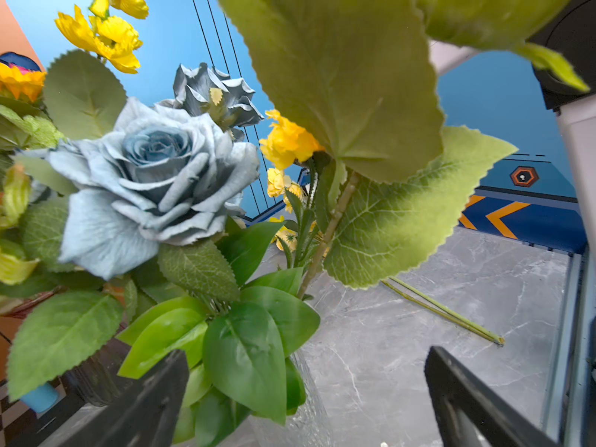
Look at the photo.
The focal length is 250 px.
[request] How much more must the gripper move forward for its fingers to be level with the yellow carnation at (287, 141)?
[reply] 0.068 m.
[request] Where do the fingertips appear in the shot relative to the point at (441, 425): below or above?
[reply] Above.
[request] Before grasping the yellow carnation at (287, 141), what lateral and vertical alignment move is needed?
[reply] 0.011 m left / 0.064 m up.
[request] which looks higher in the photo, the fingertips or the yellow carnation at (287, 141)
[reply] The yellow carnation at (287, 141).
